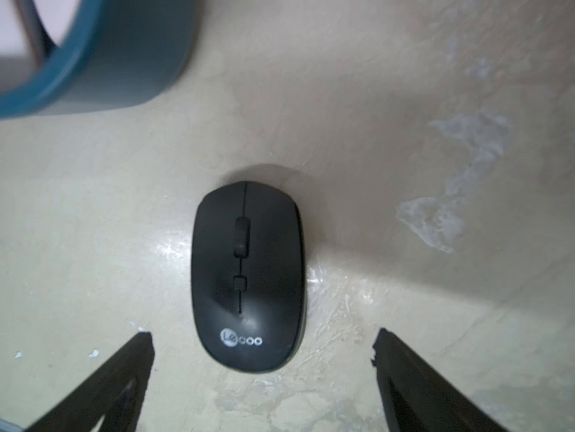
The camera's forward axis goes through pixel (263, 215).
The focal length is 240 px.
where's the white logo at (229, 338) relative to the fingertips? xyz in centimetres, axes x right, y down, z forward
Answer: [-1.7, 0.5, 2.2]
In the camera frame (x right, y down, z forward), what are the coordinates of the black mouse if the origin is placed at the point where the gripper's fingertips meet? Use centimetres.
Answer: [-0.8, -3.2, 1.6]
